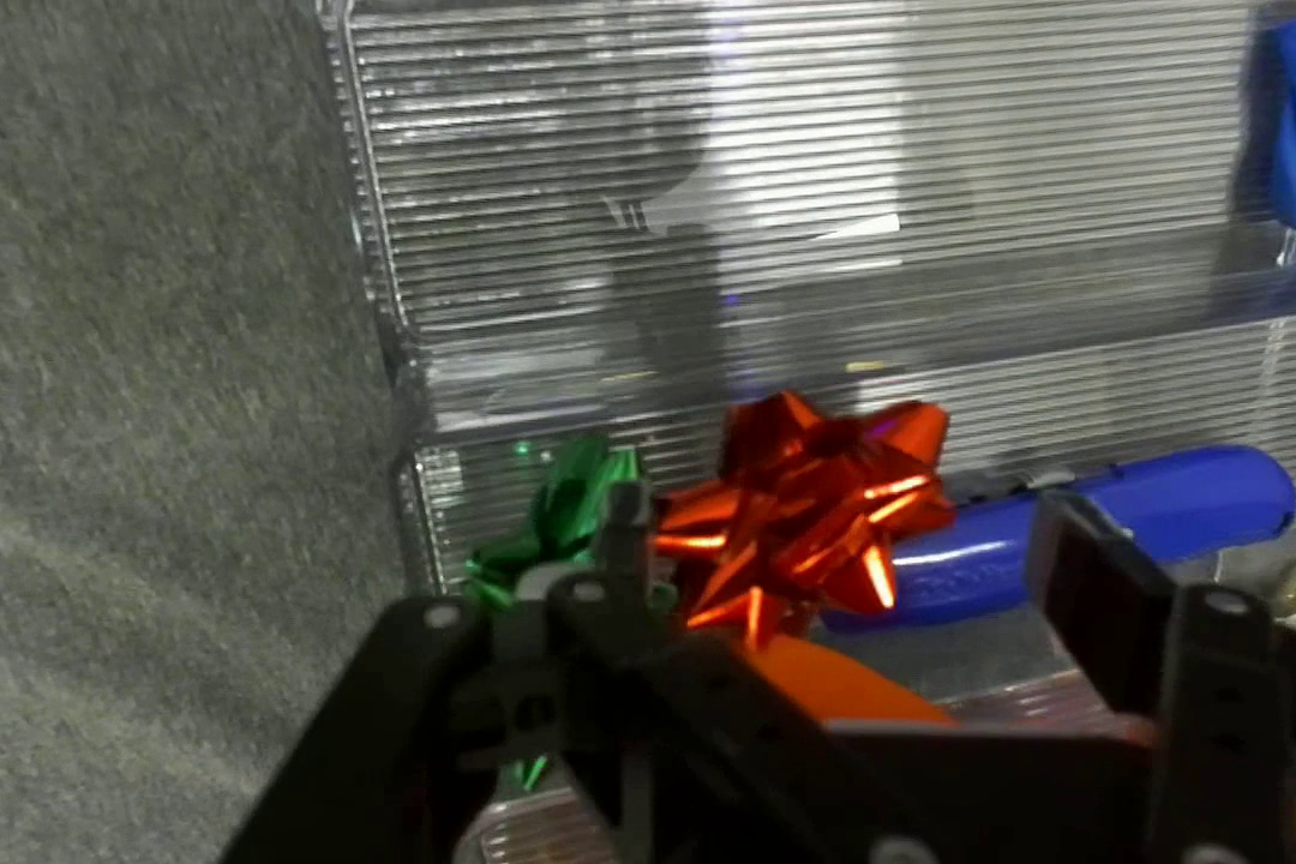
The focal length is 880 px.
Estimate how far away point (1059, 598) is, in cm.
15.3
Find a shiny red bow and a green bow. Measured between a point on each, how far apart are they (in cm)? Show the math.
Shiny red bow: at (805, 504), depth ~ 15.8 cm
Green bow: at (564, 510), depth ~ 16.1 cm
Offset across the image ~ 4.4 cm
Depth offset = 16.1 - 15.8 = 0.3 cm
Distance = sqrt(offset across the image**2 + depth offset**2) = sqrt(4.4**2 + 0.3**2) = 4.4 cm
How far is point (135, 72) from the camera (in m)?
0.173
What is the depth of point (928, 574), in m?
0.196
